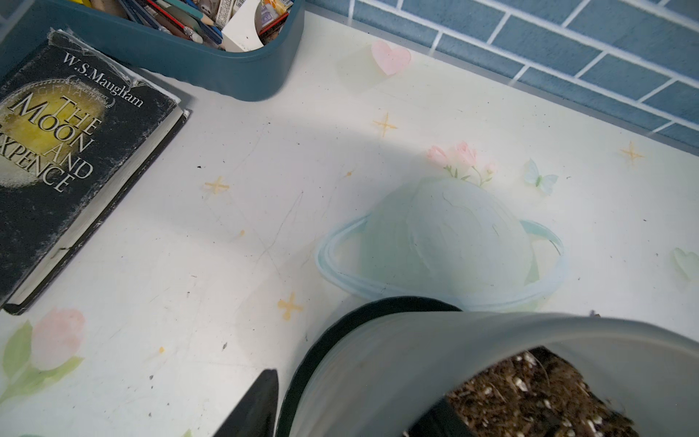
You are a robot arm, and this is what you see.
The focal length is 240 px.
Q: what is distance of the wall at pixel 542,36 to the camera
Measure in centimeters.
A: 29.3 centimeters.
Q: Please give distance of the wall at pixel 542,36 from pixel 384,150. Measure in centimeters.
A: 23.4 centimeters.
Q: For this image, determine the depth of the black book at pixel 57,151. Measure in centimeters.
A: 21.6 centimeters.
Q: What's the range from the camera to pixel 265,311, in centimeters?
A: 22.5 centimeters.
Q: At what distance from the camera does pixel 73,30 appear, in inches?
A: 9.2 inches.
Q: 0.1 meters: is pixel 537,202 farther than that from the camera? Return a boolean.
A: True
